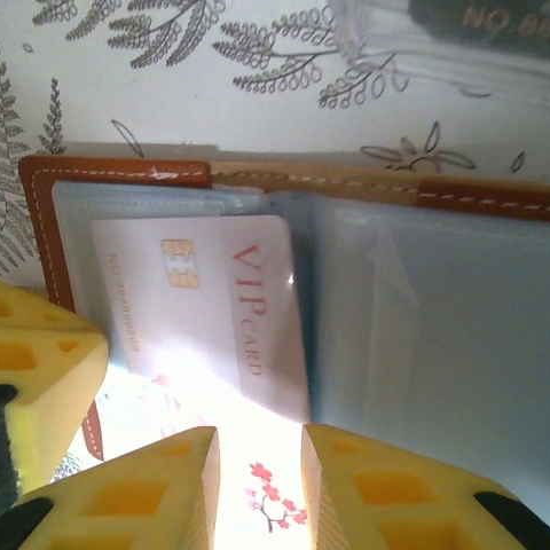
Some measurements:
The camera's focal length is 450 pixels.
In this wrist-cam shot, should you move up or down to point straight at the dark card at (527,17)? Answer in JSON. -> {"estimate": "up"}
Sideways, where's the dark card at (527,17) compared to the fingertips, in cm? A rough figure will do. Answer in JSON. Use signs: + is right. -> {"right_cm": 4}
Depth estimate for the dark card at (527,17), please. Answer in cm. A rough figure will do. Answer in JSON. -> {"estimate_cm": 7}
